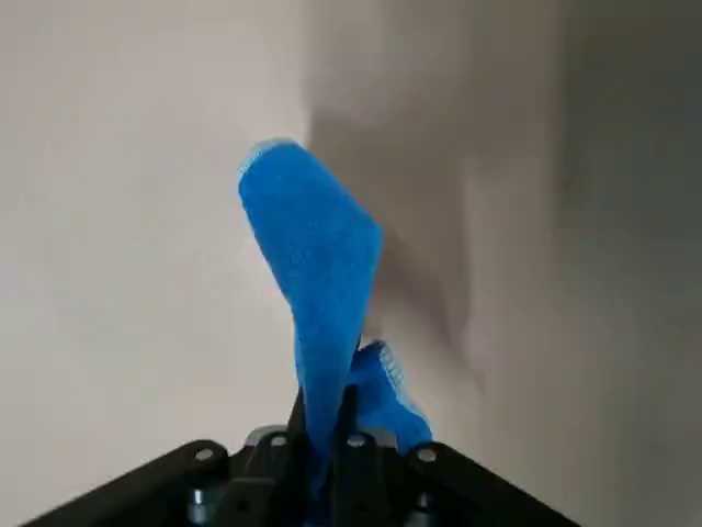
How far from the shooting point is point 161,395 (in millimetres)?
276

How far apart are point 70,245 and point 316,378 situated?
7.48 inches

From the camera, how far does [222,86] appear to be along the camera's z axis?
0.195 metres

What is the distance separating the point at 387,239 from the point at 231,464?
137 millimetres

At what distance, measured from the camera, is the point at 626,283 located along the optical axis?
214 mm

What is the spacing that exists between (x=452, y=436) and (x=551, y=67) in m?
0.210

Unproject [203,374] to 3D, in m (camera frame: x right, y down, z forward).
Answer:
(-0.093, 0.066, 0.265)

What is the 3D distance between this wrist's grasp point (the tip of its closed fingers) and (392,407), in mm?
27

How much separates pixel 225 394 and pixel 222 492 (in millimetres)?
199

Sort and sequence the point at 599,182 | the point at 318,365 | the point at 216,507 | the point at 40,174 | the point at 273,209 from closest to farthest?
the point at 216,507 < the point at 318,365 < the point at 273,209 < the point at 599,182 < the point at 40,174

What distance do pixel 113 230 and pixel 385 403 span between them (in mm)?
173

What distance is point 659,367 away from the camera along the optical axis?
23.1 centimetres

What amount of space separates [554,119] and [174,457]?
0.632ft

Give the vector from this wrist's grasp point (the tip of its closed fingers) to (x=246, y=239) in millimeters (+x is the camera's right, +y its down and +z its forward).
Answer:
(-48, -66, 69)

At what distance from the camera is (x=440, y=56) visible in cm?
18.1

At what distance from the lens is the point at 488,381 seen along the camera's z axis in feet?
0.807

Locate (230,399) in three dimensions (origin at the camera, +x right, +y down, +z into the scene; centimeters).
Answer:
(-7.8, 8.3, 27.1)

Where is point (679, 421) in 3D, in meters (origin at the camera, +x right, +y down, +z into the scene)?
(0.189, 0.088, 0.244)

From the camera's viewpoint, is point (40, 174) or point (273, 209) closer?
point (273, 209)

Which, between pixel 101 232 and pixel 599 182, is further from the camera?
pixel 101 232

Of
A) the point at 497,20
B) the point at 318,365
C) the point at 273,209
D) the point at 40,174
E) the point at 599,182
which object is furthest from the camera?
the point at 40,174

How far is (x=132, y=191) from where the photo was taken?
0.220 metres

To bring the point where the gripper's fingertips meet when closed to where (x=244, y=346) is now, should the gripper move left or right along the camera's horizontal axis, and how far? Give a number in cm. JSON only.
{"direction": "left", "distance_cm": 5.6}

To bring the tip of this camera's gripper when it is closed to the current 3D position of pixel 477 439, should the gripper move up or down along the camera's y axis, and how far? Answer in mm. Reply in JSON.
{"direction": "down", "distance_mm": 56}

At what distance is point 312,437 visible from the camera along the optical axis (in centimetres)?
11.9

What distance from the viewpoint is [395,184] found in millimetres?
206

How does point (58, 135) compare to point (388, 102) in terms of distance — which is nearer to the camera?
point (388, 102)
